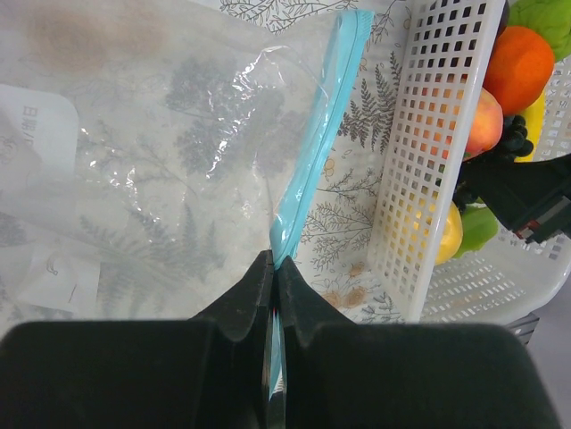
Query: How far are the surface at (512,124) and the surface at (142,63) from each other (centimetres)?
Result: The distance is about 32.0 cm.
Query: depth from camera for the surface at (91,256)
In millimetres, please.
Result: The surface at (91,256) sits about 252 mm away.
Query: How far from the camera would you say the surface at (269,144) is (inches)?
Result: That's 11.2 in.
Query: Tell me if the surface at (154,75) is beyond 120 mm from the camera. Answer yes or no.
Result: yes
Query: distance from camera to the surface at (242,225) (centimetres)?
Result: Roughly 30.1 cm from the viewpoint.
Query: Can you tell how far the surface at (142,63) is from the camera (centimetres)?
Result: The surface at (142,63) sits about 22.3 cm away.
